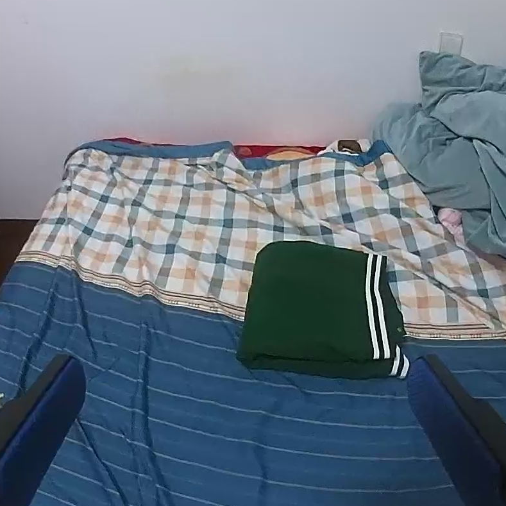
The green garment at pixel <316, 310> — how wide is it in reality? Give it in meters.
0.331
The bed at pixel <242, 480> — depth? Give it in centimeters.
57.8
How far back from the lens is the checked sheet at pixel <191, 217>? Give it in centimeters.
103.3
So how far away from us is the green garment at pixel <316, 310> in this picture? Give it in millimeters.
785
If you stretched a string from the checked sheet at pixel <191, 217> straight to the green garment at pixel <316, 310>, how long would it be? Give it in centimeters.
43.0
